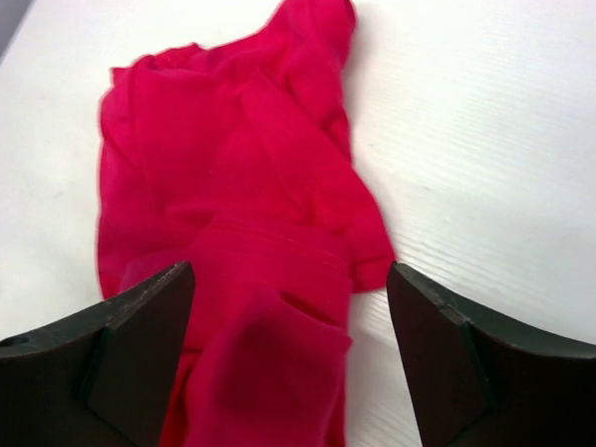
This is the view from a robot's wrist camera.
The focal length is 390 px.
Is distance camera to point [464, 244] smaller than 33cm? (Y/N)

Y

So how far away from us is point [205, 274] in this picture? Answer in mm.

Point [205, 274] sits about 222mm away.

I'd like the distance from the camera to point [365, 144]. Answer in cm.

It's 25.1cm away.

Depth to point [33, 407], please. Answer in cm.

Somewhere near 5.9cm.

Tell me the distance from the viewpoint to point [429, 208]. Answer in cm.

23.0cm or so.

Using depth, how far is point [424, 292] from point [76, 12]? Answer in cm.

About 44.2cm.

